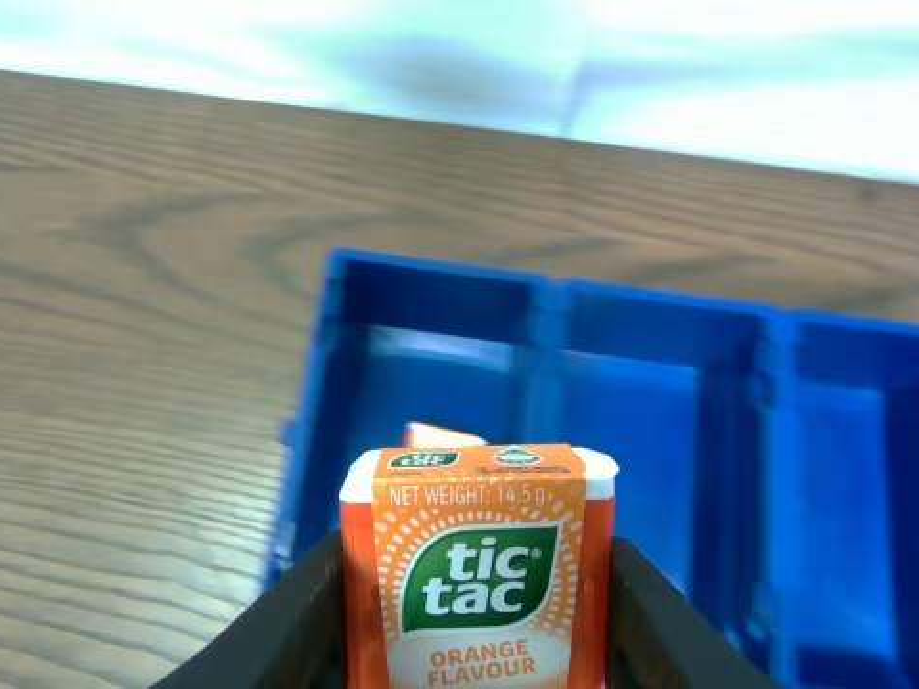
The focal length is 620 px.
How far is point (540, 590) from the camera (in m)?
0.082
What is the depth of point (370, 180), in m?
0.378
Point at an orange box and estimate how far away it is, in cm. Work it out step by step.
Pixel: (475, 523)
Edges: (345, 566), (607, 566)
Size in the image = 607 − 345 = 262 px
Actual size ≈ 3.5 cm
Distance from the camera = focal length × actual size / size in the image = 620 × 3.5 / 262 = 8.3 cm
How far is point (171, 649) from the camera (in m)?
0.300
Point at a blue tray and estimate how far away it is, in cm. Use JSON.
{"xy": [722, 381], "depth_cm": 30.7}
